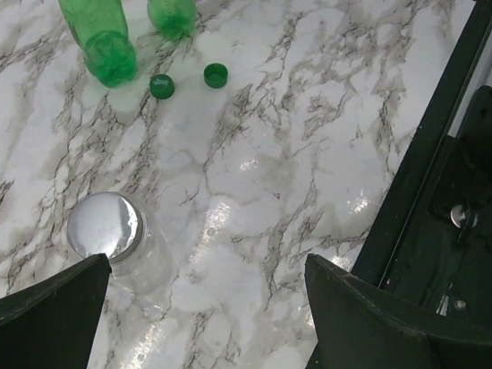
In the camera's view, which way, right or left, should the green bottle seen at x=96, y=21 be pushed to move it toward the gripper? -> right
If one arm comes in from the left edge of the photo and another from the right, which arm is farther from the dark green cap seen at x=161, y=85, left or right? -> right
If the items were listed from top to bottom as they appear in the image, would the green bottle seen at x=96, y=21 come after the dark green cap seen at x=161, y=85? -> no
